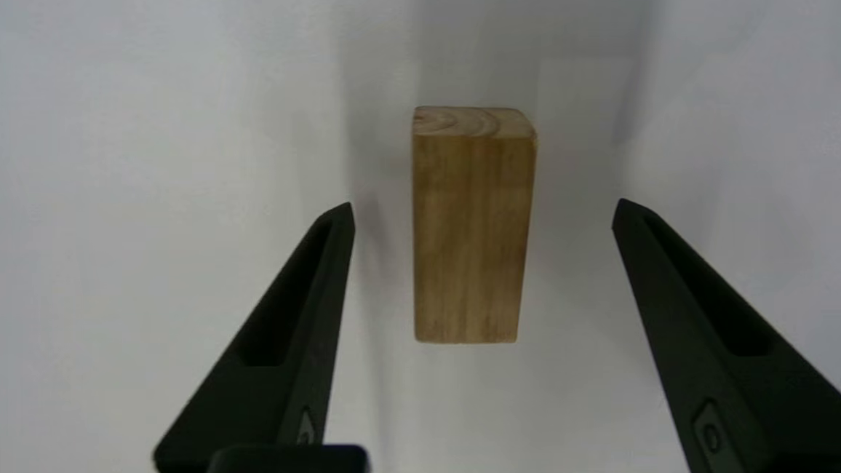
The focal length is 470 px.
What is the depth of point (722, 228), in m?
0.150
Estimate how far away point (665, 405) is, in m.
0.188
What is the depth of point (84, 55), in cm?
12.1
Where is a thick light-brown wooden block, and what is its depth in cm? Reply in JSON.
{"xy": [472, 142], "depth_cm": 9.6}
